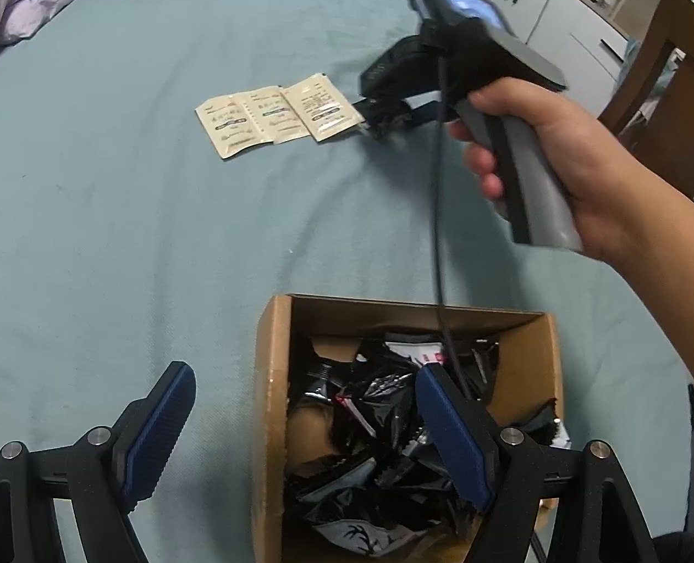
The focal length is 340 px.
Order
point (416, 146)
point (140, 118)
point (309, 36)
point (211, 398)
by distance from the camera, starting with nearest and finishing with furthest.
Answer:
point (211, 398) < point (140, 118) < point (416, 146) < point (309, 36)

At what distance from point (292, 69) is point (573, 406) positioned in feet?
1.493

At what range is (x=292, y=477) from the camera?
163 millimetres

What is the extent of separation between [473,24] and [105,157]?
0.943 ft

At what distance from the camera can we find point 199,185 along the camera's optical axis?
0.233 m

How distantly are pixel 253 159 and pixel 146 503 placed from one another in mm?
264

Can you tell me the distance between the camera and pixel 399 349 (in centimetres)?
20.0

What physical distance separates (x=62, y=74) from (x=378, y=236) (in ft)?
1.352

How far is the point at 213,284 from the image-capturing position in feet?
0.687

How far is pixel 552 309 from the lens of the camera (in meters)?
0.293

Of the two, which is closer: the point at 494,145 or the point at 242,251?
the point at 494,145

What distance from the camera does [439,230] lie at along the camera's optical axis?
282 mm

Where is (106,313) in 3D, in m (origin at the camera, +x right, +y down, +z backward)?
(-0.154, 0.022, -0.179)

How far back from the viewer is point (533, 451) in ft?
0.236

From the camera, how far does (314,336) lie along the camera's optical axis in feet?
0.690

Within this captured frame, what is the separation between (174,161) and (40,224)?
125 millimetres

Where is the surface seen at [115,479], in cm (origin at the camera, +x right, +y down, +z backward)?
(-5.3, 4.8, -5.6)

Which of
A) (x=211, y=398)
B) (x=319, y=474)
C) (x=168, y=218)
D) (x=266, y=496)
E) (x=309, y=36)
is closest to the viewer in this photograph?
(x=266, y=496)

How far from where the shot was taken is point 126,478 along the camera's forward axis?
0.189 ft

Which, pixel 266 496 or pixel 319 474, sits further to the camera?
pixel 319 474

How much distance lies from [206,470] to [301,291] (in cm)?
13.1

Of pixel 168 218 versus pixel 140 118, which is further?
pixel 140 118

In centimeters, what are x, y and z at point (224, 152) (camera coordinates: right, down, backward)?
(-9.7, -10.5, -24.8)
